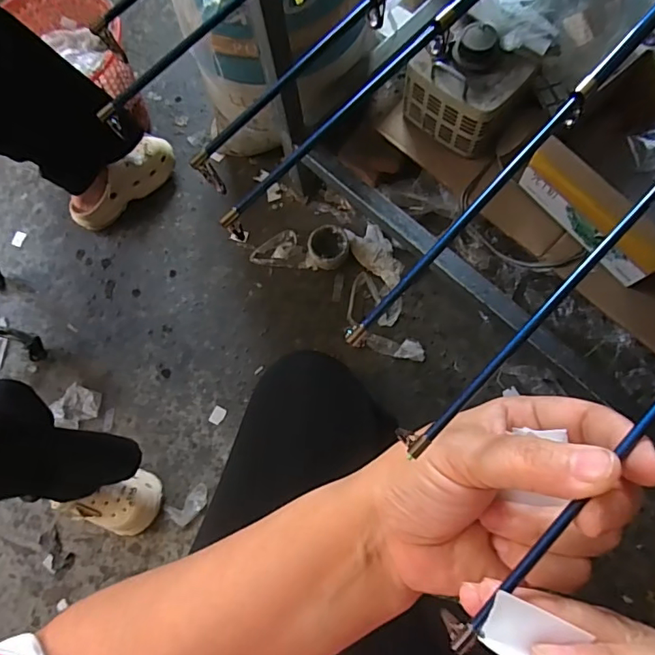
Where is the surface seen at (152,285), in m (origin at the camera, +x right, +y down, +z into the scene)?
(-0.380, -0.092, 1.075)

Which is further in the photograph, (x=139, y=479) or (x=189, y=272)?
(x=189, y=272)

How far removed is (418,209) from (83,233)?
29.23 inches

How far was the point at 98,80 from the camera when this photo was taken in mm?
935

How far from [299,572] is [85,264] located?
3.420ft

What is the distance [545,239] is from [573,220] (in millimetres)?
55

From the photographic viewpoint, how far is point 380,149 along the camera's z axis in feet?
3.398

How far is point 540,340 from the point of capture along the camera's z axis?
0.787 meters

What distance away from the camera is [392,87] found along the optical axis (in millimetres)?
1039

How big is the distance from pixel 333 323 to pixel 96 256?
548mm

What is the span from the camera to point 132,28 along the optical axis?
1231 mm

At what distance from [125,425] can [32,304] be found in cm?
34.7

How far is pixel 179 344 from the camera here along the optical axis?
40.59 inches

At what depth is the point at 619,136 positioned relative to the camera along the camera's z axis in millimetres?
812

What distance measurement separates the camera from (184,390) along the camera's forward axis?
100.2cm

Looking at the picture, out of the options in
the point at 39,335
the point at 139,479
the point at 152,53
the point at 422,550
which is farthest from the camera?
the point at 152,53

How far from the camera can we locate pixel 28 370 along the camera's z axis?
3.363ft

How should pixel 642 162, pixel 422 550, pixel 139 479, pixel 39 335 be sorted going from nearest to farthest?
pixel 422 550
pixel 642 162
pixel 139 479
pixel 39 335

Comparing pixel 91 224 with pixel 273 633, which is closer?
pixel 273 633

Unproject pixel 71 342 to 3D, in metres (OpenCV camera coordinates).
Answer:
(-0.539, 0.032, 1.040)

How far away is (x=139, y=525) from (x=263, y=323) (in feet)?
1.455

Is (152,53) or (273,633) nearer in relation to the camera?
(273,633)

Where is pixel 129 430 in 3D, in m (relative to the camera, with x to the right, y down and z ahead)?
(-0.395, 0.206, 0.986)
